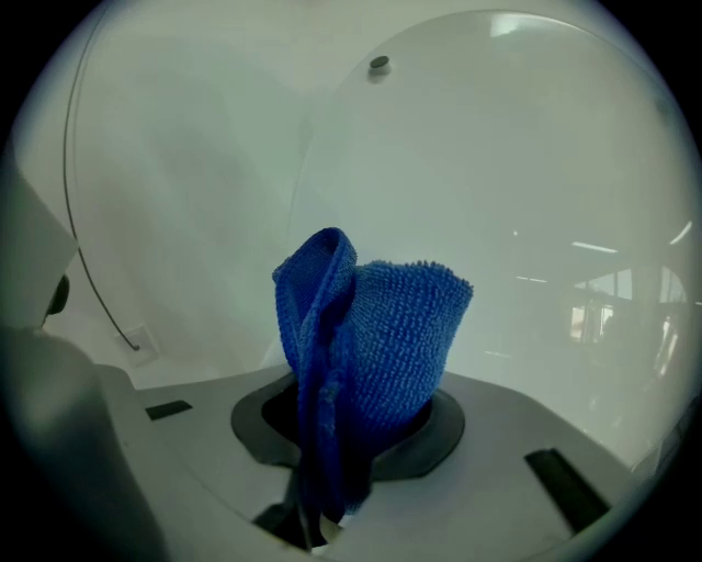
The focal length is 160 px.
How far would I have to move to get from pixel x=381, y=352 to pixel x=253, y=379 in a straight line in centimeters?
6.1 centimetres

Does pixel x=410, y=340 fall at a range of less than 2 centimetres from the camera? Reply YES or NO.
NO

Is pixel x=428, y=370 less than 9 centimetres out from the lens? Reply YES or NO.
YES

Roughly how far is pixel x=394, y=328 from pixel x=427, y=381 in the actual scene in centimeters?
2.2 centimetres

How far does pixel x=253, y=379 lie from the point of view of this shot in centimeters?
6.4 centimetres

